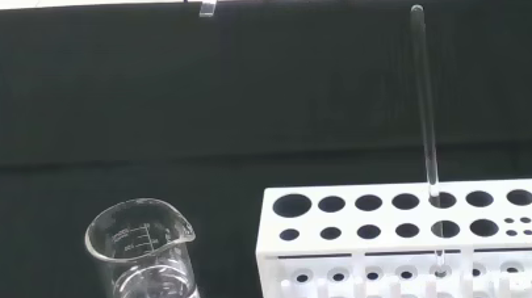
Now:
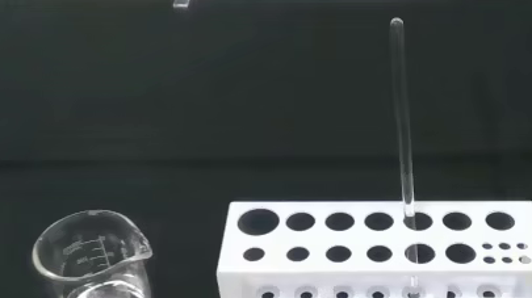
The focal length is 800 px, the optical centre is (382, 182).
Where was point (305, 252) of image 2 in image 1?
[337, 231]
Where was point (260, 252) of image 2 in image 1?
[295, 233]
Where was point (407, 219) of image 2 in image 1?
[432, 199]
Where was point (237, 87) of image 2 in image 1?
[263, 88]
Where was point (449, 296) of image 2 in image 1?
[475, 273]
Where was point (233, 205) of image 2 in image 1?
[267, 191]
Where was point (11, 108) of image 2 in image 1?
[52, 115]
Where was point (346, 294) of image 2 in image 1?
[376, 275]
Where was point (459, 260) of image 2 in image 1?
[482, 234]
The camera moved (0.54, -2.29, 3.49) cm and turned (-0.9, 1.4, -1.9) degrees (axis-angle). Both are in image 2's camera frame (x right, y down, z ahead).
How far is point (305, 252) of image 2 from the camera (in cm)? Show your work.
Match in image 1: (337, 231)
Lens distortion: small
With the camera's turn undone = (337, 231) rotated by (0.9, -1.4, 1.9) degrees = (316, 217)
Shift in y = 217 − 252 = -35 px
Pixels from centre = 217 − 182 = 35 px
Depth = (focal length × move down − pixels from centre × move ahead) / shift = (800 × (-2.29) − 35 × 3.49) / (-35) = (-1832 − 122.15) / (-35) = -1954.15 / (-35) = 55.8 cm
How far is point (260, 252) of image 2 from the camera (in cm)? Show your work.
Match in image 1: (295, 233)
Lens distortion: small
With the camera's turn undone = (295, 233) rotated by (0.9, -1.4, 1.9) degrees = (274, 217)
Shift in y = 217 − 252 = -35 px
Pixels from centre = 217 − 182 = 35 px
Depth = (focal length × move down − pixels from centre × move ahead) / shift = (800 × (-2.29) − 35 × 3.49) / (-35) = (-1832 − 122.15) / (-35) = -1954.15 / (-35) = 55.8 cm
